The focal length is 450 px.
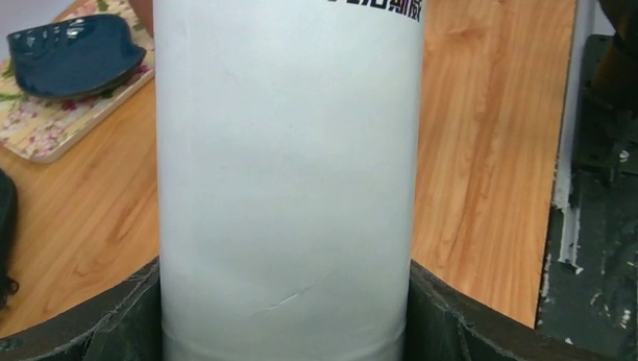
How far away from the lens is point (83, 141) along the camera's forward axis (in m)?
0.50

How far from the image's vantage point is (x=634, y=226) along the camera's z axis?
37.4 cm

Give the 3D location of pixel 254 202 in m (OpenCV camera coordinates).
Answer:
(-0.012, 0.004, 0.084)

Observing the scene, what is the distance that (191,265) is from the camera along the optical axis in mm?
90

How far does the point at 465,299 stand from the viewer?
0.10 m

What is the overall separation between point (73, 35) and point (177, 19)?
586 millimetres

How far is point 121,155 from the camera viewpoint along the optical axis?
477 millimetres

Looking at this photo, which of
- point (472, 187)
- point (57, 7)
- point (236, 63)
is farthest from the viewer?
point (57, 7)

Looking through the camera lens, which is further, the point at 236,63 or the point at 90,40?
the point at 90,40

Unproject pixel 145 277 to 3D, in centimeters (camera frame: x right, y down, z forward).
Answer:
(-4.5, 2.5, 11.2)

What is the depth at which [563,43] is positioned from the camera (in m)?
0.54

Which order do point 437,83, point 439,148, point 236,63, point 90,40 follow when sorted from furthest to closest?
point 90,40, point 437,83, point 439,148, point 236,63

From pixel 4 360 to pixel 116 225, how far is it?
1.276 ft

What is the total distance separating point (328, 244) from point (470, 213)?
0.34 m

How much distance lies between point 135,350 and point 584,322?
13.17 inches

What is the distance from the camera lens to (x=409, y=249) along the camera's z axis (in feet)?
0.35

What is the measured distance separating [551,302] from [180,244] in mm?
331

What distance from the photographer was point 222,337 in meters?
0.09

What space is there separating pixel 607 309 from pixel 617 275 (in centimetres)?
3.1

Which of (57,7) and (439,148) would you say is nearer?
(439,148)

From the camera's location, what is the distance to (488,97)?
0.49 m

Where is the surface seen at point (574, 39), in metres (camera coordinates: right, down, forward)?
(0.292, -0.161, 0.542)
